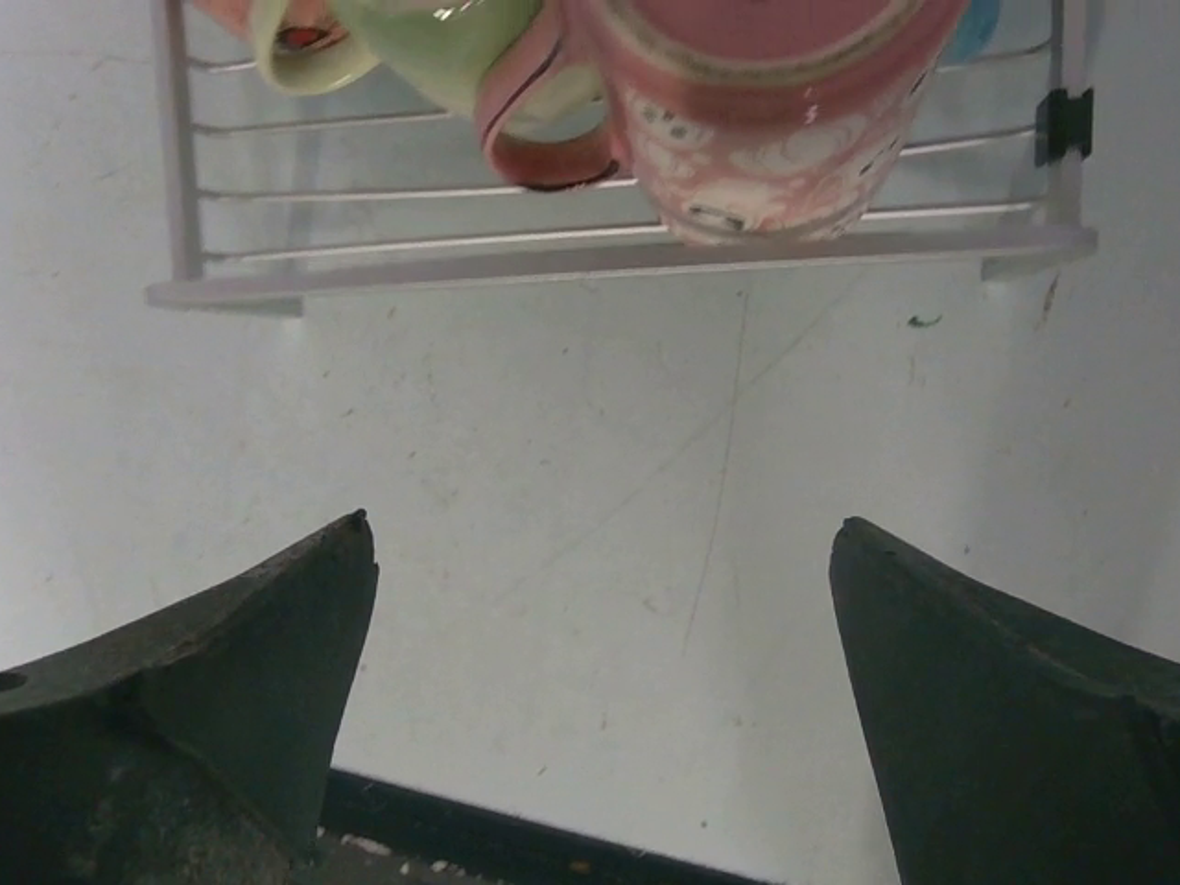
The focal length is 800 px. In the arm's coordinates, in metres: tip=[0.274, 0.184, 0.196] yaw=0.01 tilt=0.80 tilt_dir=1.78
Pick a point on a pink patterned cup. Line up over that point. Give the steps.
Pink patterned cup: at (762, 87)
Spot straight below the gripper: (692, 435)
Error right in the picture ≈ 0.028 m
Error up in the picture ≈ 0.086 m
Picture right, in the arm's axes = (cos(yaw), sin(yaw)) = (cos(0.01), sin(0.01)) = (1.000, 0.010)
Picture up, in the arm's axes = (-sin(yaw), cos(yaw)) = (-0.010, 1.000)
Move = error right × picture right + error up × picture up = 0.028 × (1.000, 0.010) + 0.086 × (-0.010, 1.000) = (0.027, 0.086) m
New position = tip + move = (0.274, 0.184) + (0.027, 0.086) = (0.301, 0.270) m
Distance to move = √(0.027² + 0.086²) = 0.090 m
Lined up already (within 0.02 m)? 0.090 ≥ 0.02, so no
